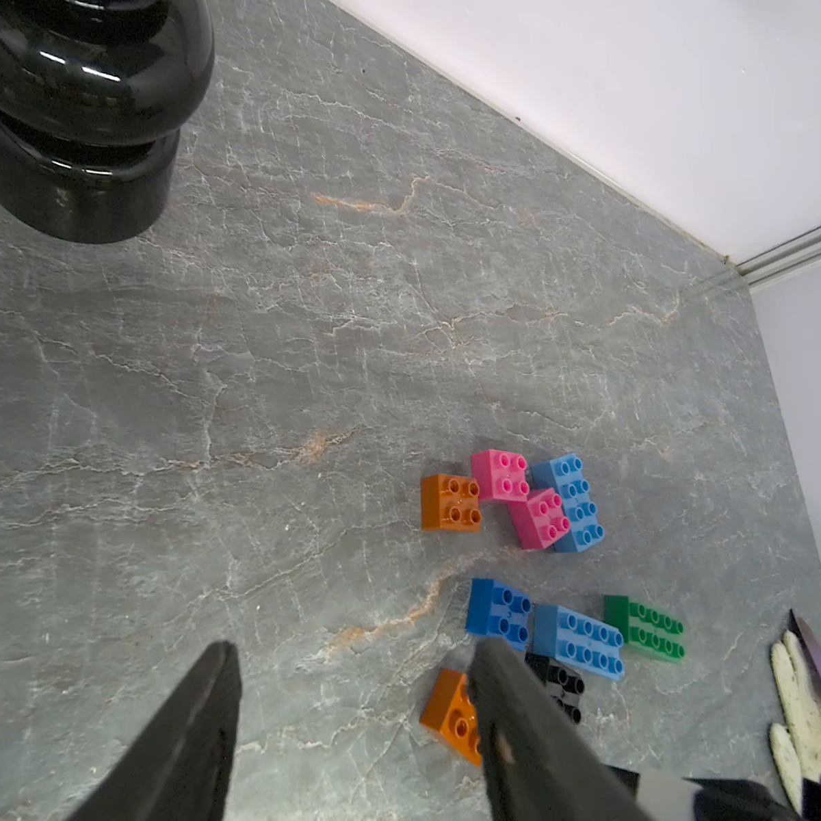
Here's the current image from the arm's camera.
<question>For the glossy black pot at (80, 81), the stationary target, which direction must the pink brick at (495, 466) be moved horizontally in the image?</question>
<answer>left</answer>
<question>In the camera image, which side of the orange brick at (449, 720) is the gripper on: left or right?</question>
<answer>left</answer>
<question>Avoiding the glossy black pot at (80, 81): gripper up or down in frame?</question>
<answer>down</answer>
